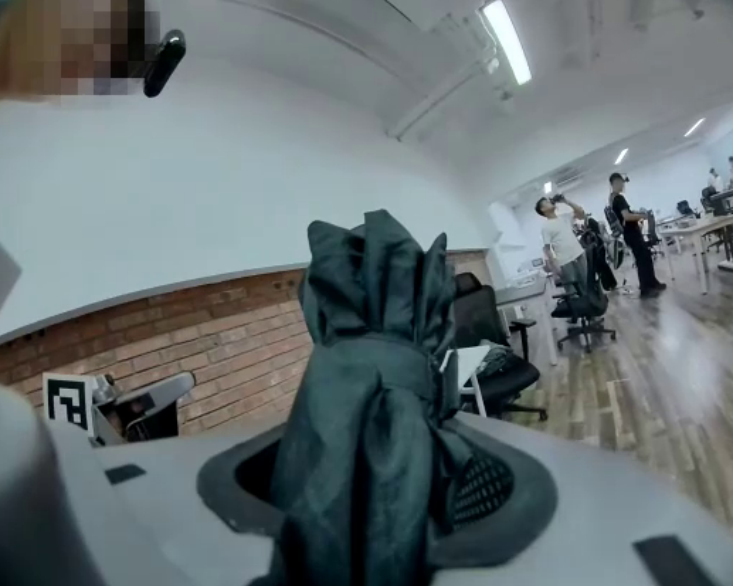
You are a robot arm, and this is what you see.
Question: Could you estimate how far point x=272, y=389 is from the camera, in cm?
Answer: 84.9 cm

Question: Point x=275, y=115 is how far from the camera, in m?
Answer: 1.087 m

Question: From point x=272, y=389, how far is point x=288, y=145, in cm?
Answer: 130.8 cm

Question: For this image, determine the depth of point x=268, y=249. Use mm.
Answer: 886 mm

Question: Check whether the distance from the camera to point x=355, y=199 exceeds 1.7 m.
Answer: no

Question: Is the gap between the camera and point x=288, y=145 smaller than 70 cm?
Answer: no

